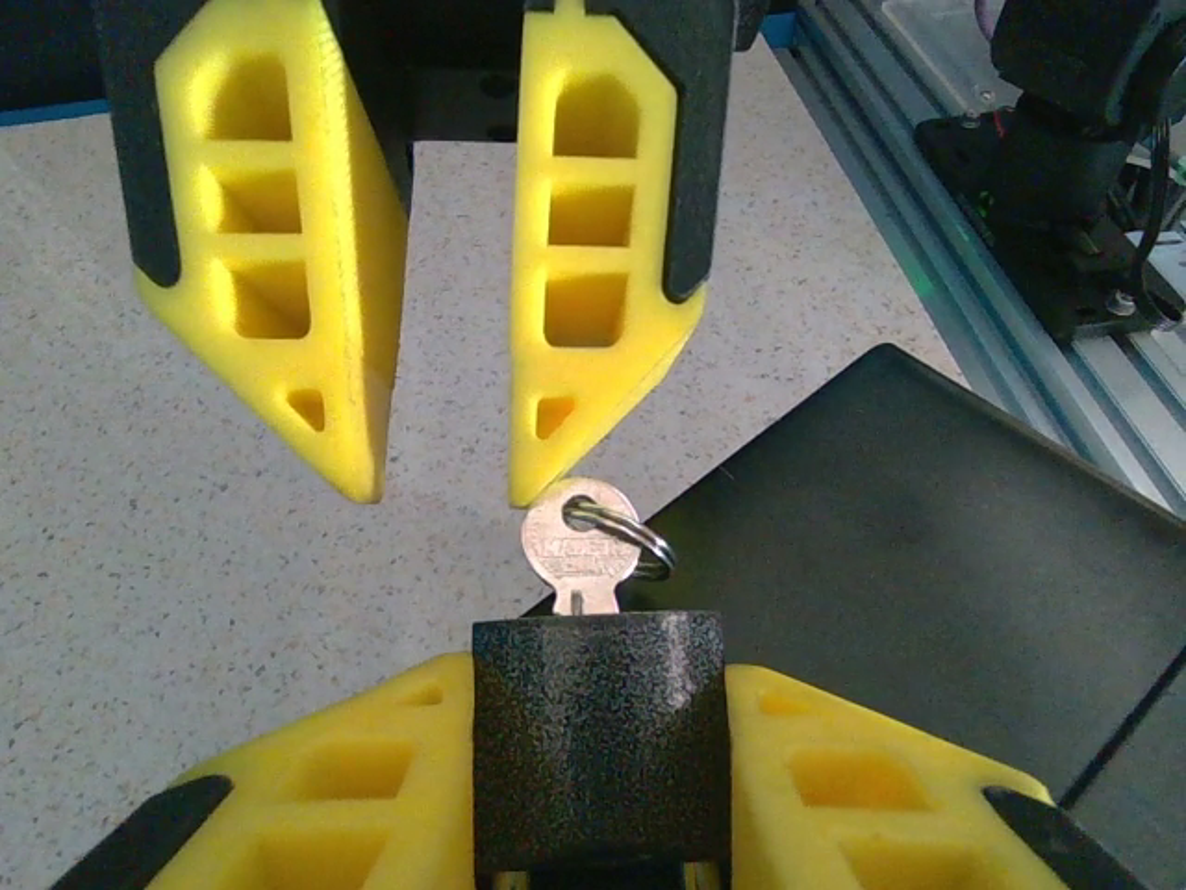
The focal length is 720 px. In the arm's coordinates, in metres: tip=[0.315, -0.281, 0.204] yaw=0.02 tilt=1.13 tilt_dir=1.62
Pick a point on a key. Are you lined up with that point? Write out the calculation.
Key: at (579, 542)
Spot straight below the gripper: (602, 709)
Error right in the picture ~ -0.003 m
Error up in the picture ~ 0.020 m
Picture right, in the arm's axes = (cos(yaw), sin(yaw)) = (cos(0.02), sin(0.02)) = (1.000, 0.020)
Picture up, in the arm's axes = (-sin(yaw), cos(yaw)) = (-0.020, 1.000)
Move = error right * picture right + error up * picture up = -0.003 * (1.000, 0.020) + 0.020 * (-0.020, 1.000) = (-0.003, 0.020) m
Goal = tip + move = (0.315, -0.281) + (-0.003, 0.020) = (0.312, -0.261) m
Length of the move = sqrt((-0.003)**2 + 0.020**2) = 0.02022 m
Lined up (within 0.02 m)? 0.02022 >= 0.02, so no
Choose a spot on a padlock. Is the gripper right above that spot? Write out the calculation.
Padlock: at (597, 733)
Spot straight below the gripper: (602, 709)
Error right in the picture ~ 0.000 m
Error up in the picture ~ -0.006 m
Picture right, in the arm's axes = (cos(yaw), sin(yaw)) = (cos(0.02), sin(0.02)) = (1.000, 0.020)
Picture up, in the arm's axes = (-sin(yaw), cos(yaw)) = (-0.020, 1.000)
Move = error right * picture right + error up * picture up = 0.000 * (1.000, 0.020) + (-0.006) * (-0.020, 1.000) = (0.000, -0.006) m
Goal = tip + move = (0.315, -0.281) + (0.000, -0.006) = (0.315, -0.287) m
Length of the move = sqrt(0.000**2 + (-0.006)**2) = 0.006 m
Lined up (within 0.02 m)? 0.006 < 0.02, so yes
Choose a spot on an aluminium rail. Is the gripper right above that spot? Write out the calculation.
Aluminium rail: at (1003, 342)
Spot straight below the gripper: (602, 709)
Error right in the picture ~ 0.200 m
Error up in the picture ~ 0.250 m
Picture right, in the arm's axes = (cos(yaw), sin(yaw)) = (cos(0.02), sin(0.02)) = (1.000, 0.020)
Picture up, in the arm's axes = (-sin(yaw), cos(yaw)) = (-0.020, 1.000)
Move = error right * picture right + error up * picture up = 0.200 * (1.000, 0.020) + 0.250 * (-0.020, 1.000) = (0.195, 0.254) m
Goal = tip + move = (0.315, -0.281) + (0.195, 0.254) = (0.510, -0.027) m
Length of the move = sqrt(0.195**2 + 0.254**2) = 0.320 m
Lined up (within 0.02 m)? 0.320 >= 0.02, so no
